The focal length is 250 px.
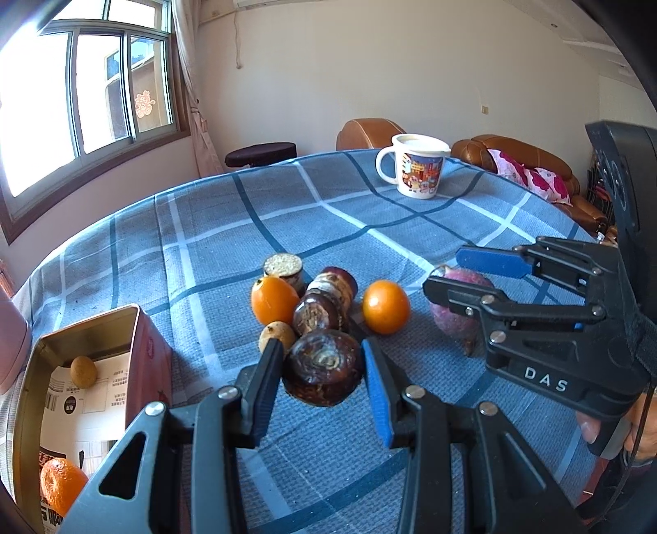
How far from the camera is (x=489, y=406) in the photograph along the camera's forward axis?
0.203ft

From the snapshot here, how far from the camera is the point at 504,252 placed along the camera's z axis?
0.133 m

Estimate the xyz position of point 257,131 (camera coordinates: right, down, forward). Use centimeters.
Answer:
(-60.7, -141.7, 202.6)

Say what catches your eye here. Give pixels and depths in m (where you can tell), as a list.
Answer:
- pink tin [139,349]: 0.120 m
- dark water chestnut [324,365]
- pink floral cushion [534,176]

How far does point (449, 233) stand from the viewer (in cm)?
29.3

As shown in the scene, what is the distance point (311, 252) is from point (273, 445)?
19.5 cm

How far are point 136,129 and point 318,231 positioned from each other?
5.771 ft

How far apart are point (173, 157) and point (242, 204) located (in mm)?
1825

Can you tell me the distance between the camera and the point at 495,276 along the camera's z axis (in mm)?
222

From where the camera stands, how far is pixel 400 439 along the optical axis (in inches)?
2.47

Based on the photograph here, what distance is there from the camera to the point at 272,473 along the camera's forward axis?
0.341 ft

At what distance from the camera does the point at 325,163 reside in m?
0.391

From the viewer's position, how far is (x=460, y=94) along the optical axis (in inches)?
67.49

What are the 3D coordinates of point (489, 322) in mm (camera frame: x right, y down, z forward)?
(77, 19, 95)

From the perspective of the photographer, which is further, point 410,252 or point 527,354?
point 410,252

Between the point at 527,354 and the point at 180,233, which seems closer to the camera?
the point at 527,354

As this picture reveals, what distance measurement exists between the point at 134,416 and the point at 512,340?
0.177m

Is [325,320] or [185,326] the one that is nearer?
[325,320]
